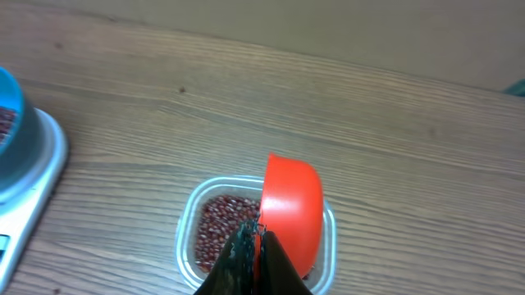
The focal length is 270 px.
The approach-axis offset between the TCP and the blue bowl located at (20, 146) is 17.4 centimeters.
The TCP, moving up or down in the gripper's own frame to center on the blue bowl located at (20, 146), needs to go 4.2 centimeters down.
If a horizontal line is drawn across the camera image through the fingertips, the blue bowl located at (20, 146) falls above it.
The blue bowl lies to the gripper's left.
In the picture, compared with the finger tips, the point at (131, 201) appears higher.
